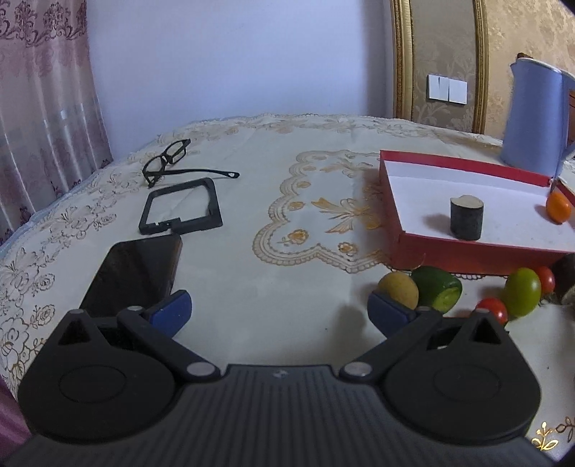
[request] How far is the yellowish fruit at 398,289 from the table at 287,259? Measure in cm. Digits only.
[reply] 9.4
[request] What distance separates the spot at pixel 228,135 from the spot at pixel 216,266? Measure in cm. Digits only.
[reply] 41.4
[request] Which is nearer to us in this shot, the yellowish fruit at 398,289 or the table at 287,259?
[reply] yellowish fruit
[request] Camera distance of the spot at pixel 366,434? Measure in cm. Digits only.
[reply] 3.8
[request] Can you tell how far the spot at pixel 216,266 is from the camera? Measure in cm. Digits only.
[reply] 21.1
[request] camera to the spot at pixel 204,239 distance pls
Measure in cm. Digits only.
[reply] 24.5
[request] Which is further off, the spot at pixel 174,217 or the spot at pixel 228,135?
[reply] spot at pixel 228,135
